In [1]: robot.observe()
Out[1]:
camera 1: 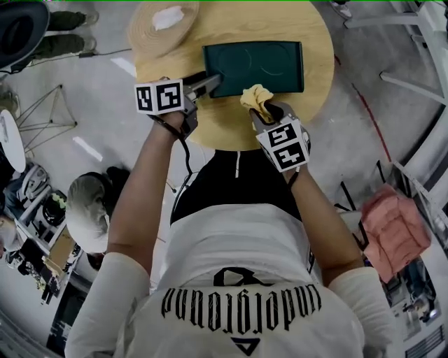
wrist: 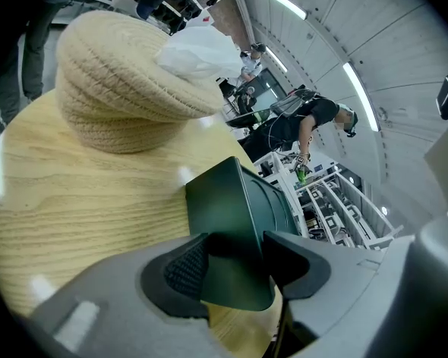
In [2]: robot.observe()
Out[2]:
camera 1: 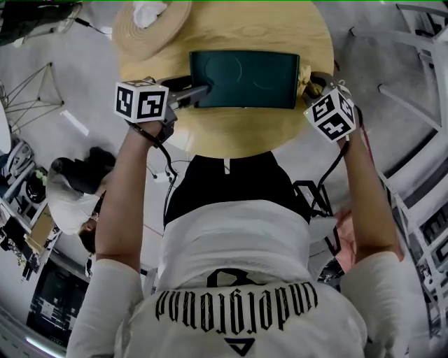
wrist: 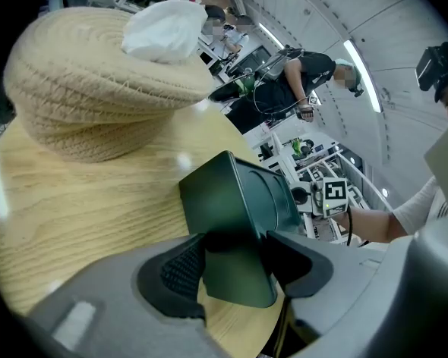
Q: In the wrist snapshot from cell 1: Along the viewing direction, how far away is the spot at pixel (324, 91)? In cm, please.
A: 218 centimeters
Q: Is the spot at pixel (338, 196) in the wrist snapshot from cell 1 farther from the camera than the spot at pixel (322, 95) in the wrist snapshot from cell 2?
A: no
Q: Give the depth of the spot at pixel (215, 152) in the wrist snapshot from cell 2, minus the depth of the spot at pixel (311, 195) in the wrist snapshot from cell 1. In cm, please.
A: -198 centimeters
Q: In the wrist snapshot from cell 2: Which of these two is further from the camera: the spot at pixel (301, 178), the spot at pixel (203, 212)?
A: the spot at pixel (301, 178)
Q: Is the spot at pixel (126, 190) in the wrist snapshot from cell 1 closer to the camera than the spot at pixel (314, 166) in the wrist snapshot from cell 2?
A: yes
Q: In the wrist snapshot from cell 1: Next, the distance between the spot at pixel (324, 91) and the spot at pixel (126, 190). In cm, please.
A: 459 centimeters
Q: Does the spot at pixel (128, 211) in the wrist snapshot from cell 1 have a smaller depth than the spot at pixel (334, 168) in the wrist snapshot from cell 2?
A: yes
